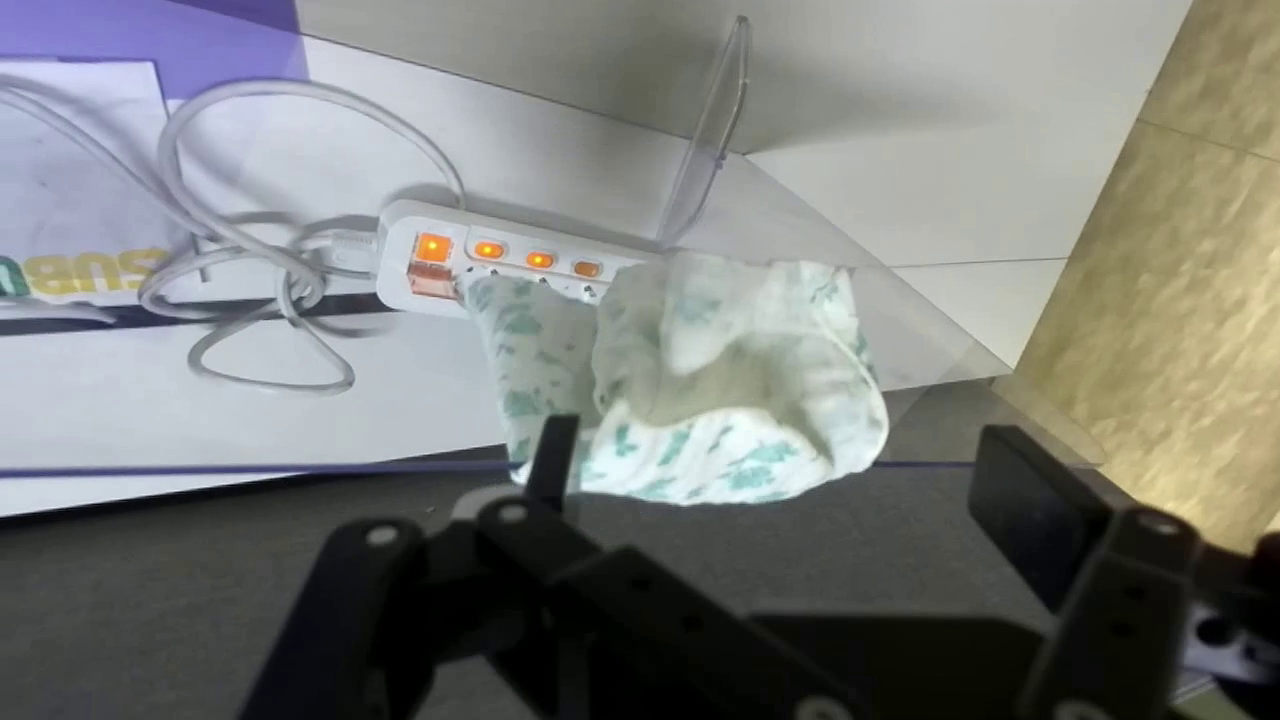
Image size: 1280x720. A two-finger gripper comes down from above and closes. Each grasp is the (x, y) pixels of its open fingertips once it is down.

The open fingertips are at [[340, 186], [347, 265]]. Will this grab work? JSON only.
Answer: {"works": false, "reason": "misses"}

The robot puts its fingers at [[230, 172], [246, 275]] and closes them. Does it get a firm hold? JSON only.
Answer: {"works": true}

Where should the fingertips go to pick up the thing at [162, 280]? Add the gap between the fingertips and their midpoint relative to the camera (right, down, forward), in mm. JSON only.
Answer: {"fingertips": [[224, 181], [229, 267]], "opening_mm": 61, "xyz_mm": [-278, -92, 489]}

